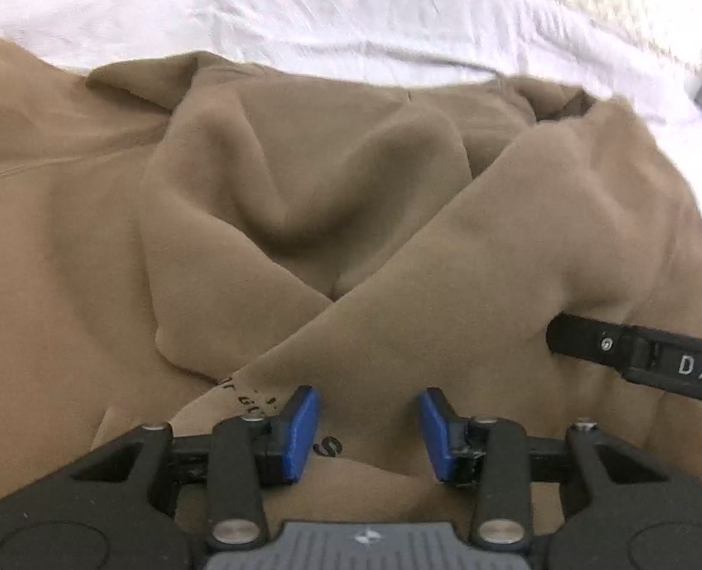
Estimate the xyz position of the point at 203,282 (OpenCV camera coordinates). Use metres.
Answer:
(-0.059, -0.001, 0.176)

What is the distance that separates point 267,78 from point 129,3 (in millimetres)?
446

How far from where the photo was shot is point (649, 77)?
29.13 inches

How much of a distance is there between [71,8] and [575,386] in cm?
73.0

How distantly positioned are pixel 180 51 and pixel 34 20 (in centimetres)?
25.4

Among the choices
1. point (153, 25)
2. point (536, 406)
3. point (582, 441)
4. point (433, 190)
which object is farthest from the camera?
point (153, 25)

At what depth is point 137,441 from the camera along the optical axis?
0.293 feet

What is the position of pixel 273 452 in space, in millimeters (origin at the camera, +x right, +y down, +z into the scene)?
(-18, 38, 98)

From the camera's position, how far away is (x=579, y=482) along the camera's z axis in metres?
0.074

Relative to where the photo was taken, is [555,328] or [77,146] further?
[77,146]

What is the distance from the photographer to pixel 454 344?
0.159 metres

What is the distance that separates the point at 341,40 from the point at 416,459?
23.06 inches

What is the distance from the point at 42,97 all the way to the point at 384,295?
0.355 meters

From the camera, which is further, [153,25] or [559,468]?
[153,25]

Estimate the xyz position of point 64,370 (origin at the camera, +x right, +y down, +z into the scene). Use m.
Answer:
(-0.132, 0.038, 0.176)

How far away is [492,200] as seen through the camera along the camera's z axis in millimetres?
175

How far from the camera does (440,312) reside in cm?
15.9

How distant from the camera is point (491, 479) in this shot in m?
0.076

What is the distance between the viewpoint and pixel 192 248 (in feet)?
0.592

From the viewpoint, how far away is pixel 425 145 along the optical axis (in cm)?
20.9

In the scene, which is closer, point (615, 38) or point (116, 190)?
point (116, 190)

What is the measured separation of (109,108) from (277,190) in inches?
9.23

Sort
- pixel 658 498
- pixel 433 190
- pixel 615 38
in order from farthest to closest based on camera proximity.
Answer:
pixel 615 38 > pixel 433 190 > pixel 658 498
